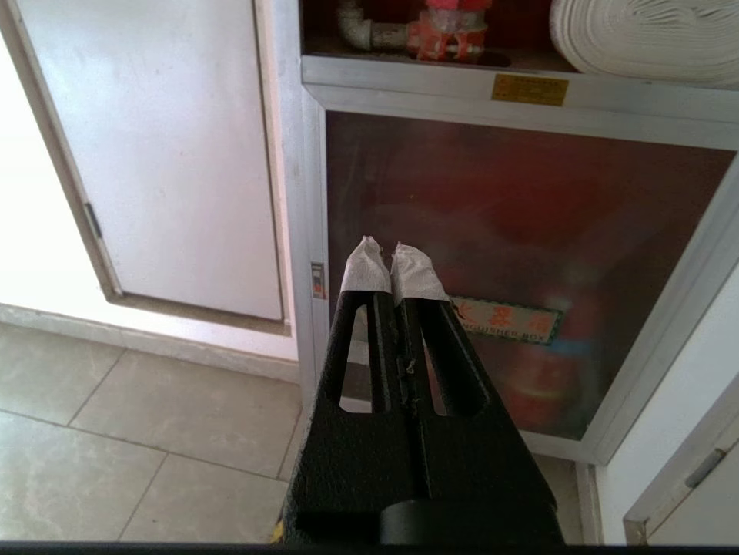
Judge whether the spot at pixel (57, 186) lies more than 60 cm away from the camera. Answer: yes
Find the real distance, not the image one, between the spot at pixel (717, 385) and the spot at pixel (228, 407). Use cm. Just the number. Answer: 109.5
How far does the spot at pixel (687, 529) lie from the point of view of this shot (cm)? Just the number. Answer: 84.2
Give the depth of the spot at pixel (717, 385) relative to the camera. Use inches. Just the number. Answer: 29.8
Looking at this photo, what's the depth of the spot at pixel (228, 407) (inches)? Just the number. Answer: 53.4
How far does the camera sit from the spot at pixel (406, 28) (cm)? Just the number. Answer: 69.7
